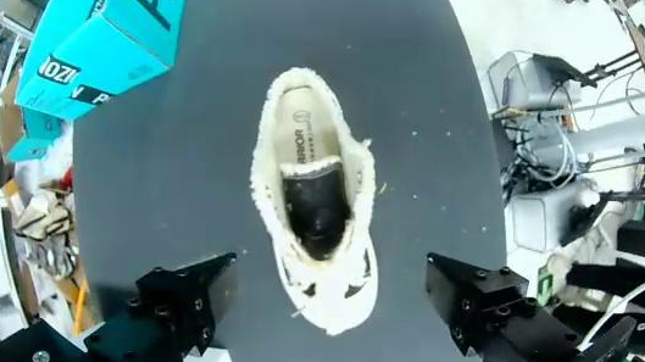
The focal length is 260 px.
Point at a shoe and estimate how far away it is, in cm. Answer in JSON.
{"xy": [311, 173], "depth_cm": 19.9}
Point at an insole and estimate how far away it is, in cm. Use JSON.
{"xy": [305, 134], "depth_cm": 25.3}
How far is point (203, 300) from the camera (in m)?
0.071
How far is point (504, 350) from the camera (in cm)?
4.4
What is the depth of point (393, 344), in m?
0.258
